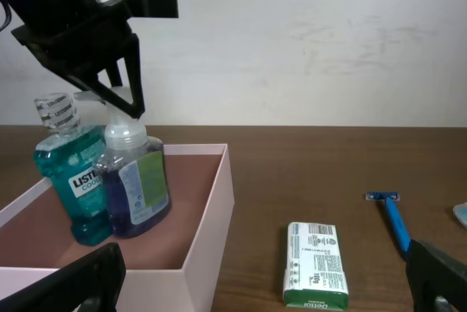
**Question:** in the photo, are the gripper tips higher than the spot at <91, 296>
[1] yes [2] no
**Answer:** [1]

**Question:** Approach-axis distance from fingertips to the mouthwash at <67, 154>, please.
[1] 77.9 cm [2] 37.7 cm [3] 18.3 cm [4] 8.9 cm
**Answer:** [3]

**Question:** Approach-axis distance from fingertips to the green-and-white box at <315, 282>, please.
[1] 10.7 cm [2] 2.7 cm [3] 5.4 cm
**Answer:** [1]

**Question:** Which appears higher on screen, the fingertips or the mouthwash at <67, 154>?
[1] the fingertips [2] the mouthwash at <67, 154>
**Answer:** [2]

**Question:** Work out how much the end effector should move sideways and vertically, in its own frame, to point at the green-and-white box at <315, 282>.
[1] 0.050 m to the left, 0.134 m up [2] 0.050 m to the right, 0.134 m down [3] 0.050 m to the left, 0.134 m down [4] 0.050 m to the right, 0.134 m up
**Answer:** [2]

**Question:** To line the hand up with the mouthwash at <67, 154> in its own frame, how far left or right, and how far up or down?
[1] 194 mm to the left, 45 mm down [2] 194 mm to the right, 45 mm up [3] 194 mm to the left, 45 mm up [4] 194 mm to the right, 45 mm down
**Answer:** [1]

